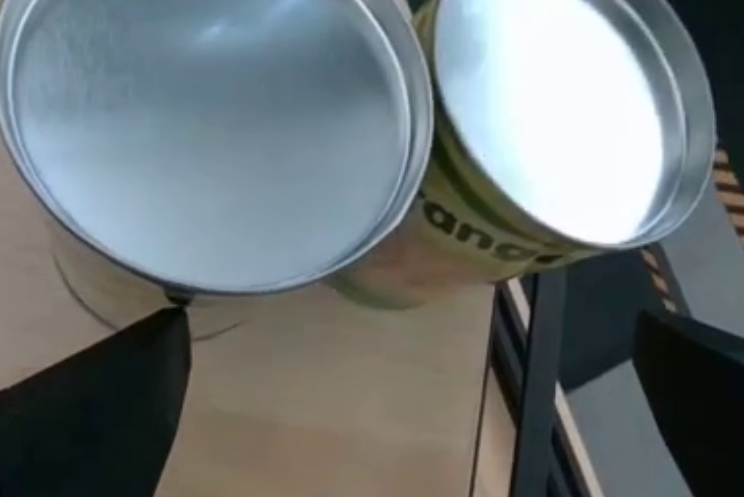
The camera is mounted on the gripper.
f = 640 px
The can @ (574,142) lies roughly 5 centimeters from the fingertips.
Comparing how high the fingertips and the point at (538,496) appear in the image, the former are higher.
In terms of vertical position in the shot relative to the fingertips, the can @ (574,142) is further up.
